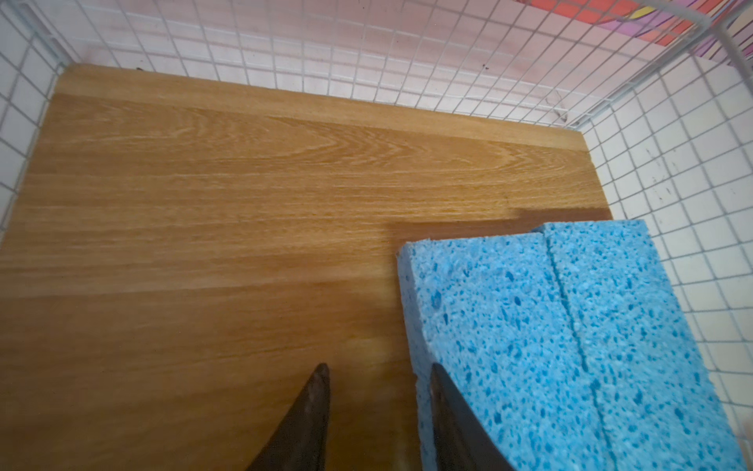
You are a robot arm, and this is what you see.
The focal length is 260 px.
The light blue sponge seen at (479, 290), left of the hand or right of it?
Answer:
right
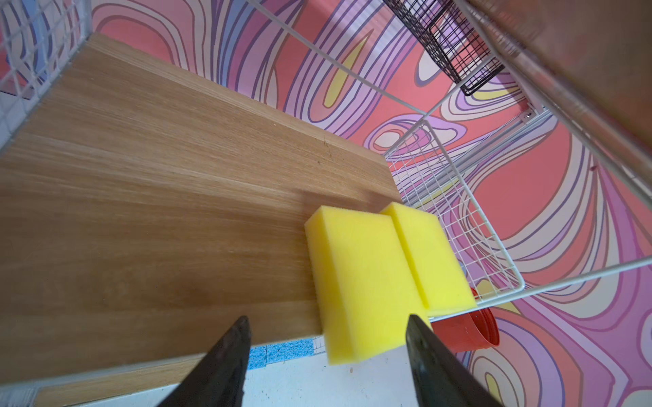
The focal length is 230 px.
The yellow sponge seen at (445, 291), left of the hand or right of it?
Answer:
right
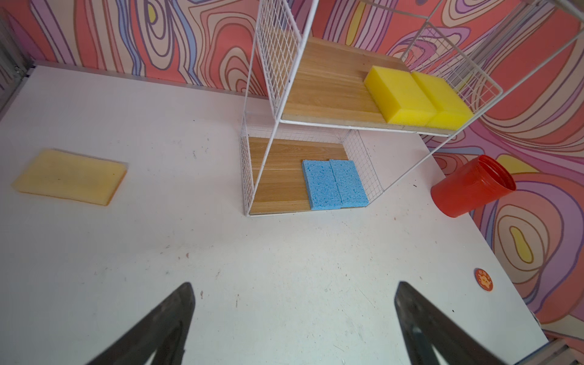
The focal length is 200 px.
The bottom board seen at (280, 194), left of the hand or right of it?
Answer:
left
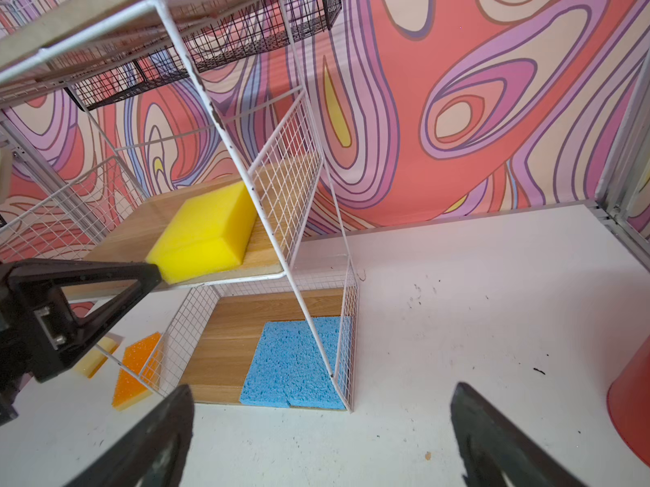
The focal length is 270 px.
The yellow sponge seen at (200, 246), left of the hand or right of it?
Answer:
left
